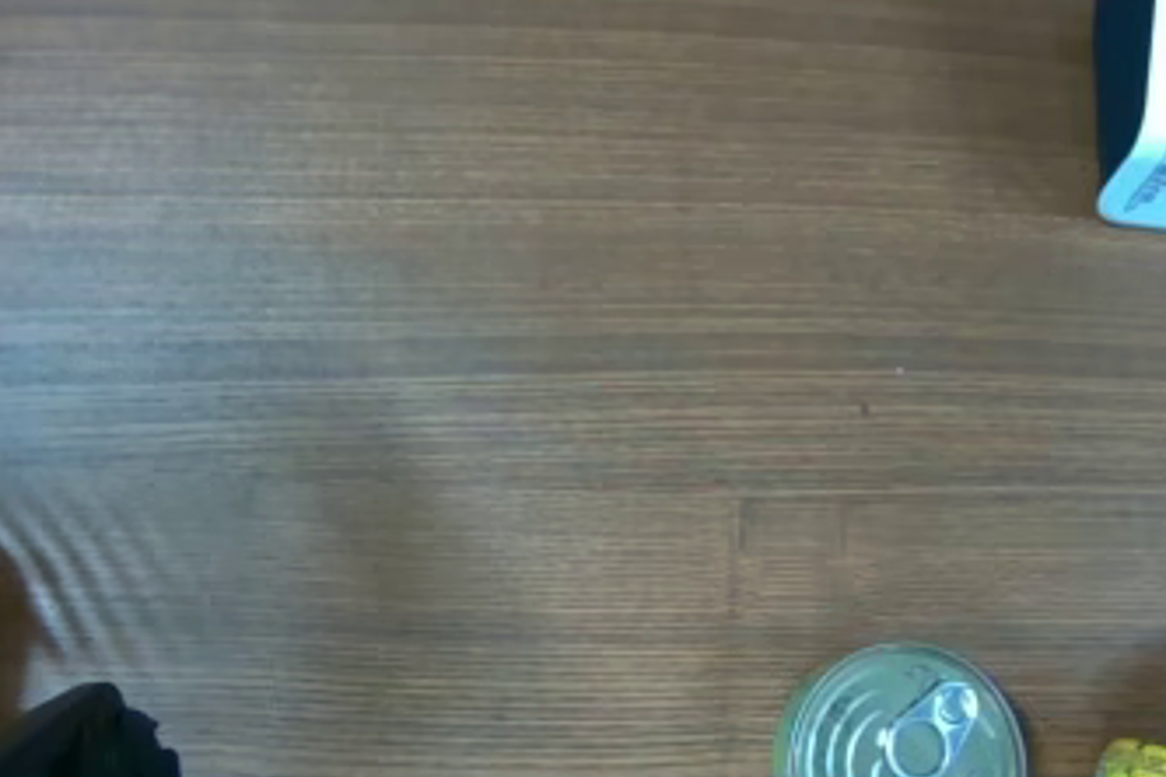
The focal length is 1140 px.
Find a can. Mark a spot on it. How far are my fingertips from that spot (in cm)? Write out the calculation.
Where the fingertips would meet: pixel (703, 744), depth: about 9.5 cm
Can: pixel (898, 736), depth: about 35.2 cm
Forward = object depth - fingertip depth = 35.2 - 9.5 = 25.7 cm
Right of the fingertips: about 5.8 cm
Down from the fingertips: about 8.9 cm
Distance = sqrt(forward^2 + right^2 + down^2) = sqrt(25.7^2 + 5.8^2 + 8.9^2) = 27.8 cm
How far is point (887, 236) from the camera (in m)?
0.437
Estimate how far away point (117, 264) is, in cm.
39.6
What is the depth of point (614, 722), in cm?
37.3
